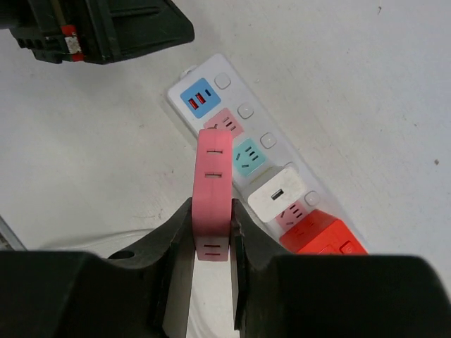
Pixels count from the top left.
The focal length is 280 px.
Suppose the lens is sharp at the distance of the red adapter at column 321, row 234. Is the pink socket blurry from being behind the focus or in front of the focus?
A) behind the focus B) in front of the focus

B

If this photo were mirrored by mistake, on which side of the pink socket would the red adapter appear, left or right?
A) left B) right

A

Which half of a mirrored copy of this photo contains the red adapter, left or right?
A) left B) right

A

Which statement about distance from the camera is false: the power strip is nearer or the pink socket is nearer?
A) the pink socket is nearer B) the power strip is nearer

B

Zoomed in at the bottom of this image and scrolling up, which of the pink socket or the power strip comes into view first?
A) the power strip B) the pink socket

B

